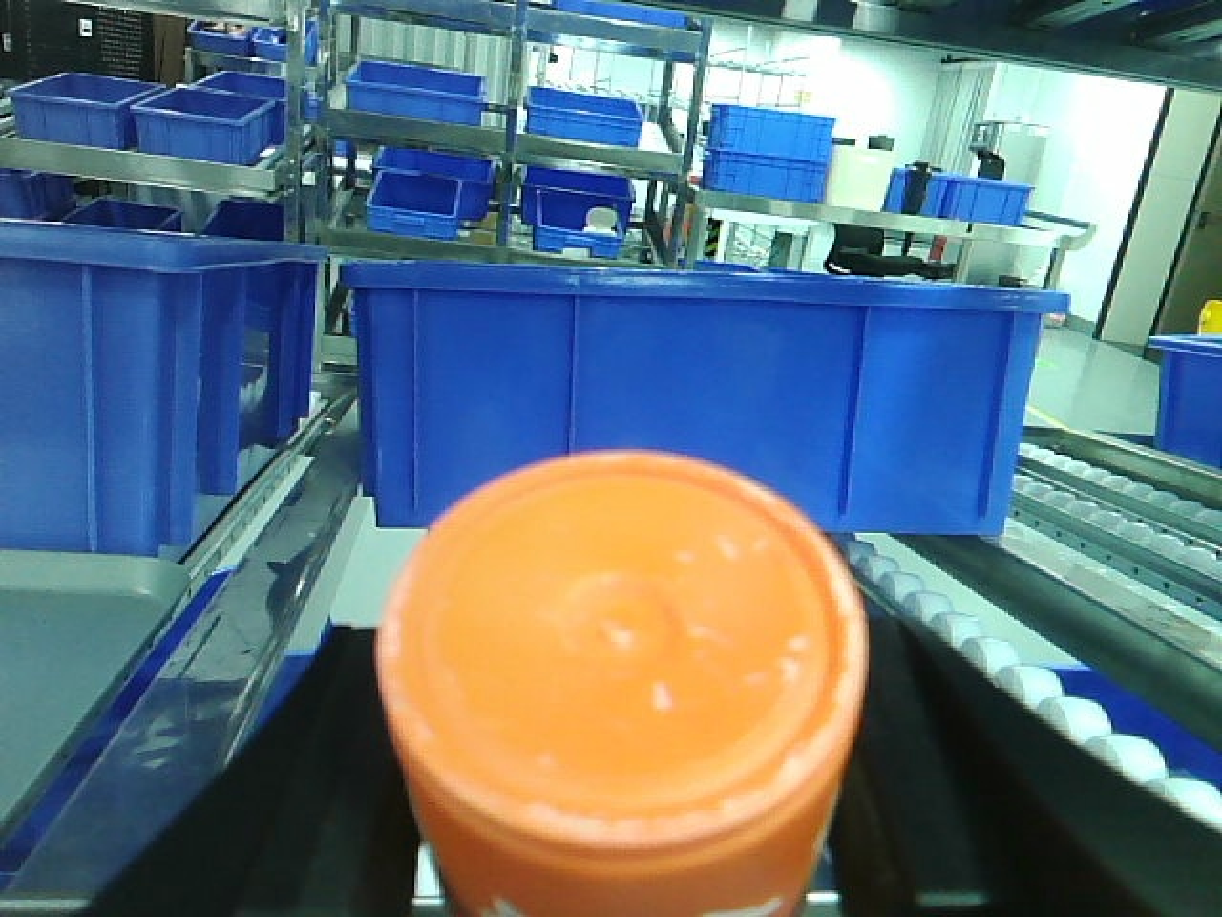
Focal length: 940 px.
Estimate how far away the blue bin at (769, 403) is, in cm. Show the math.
Actual span ≈ 43.7 cm
Edges: (360, 394), (1027, 409)
Span in pixels = sqrt((1027 - 360)^2 + (409 - 394)^2) = 667 px
Distance from the camera = focal length * actual span / span in pixels = 940 * 43.7 / 667 = 61.6 cm
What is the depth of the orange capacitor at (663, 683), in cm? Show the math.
Actual span ≈ 4.2 cm
Edges: (379, 683), (865, 683)
Span in pixels = 865 - 379 = 486 px
Distance from the camera = focal length * actual span / span in pixels = 940 * 4.2 / 486 = 8.1 cm
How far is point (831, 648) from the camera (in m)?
0.083
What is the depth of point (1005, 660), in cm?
56.4
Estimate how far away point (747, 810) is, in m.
0.073
